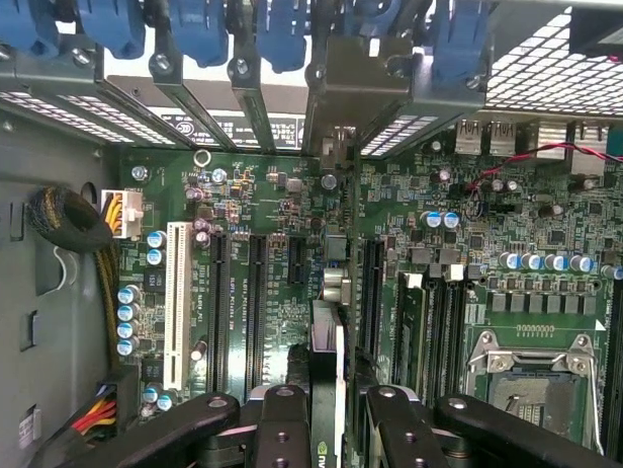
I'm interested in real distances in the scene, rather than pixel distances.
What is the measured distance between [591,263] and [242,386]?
0.200 meters

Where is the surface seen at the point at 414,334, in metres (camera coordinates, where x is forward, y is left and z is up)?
(0.214, -0.055, -0.054)

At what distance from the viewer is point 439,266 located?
0.660ft

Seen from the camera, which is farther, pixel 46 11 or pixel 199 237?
pixel 199 237

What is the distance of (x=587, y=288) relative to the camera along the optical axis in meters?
0.222

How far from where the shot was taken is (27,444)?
6.06 inches

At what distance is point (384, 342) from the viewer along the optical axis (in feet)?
0.711

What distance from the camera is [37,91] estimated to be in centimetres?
11.1

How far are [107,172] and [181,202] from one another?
0.136 ft

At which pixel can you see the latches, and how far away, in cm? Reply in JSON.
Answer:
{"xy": [280, 30], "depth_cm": 9.1}

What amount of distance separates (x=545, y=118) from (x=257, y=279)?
160 millimetres

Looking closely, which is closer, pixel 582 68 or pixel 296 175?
pixel 582 68

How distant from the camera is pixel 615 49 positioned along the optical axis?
8.7 cm

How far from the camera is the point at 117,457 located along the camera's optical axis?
0.248ft

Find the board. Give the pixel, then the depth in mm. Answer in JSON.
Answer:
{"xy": [241, 193], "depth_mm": 211}

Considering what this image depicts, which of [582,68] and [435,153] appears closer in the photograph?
[582,68]

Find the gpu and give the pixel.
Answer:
(327, 343)

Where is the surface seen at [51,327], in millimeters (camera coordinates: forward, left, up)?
(165, 110, -39)

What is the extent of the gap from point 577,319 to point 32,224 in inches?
10.66

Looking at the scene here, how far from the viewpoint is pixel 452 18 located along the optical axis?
0.089 metres
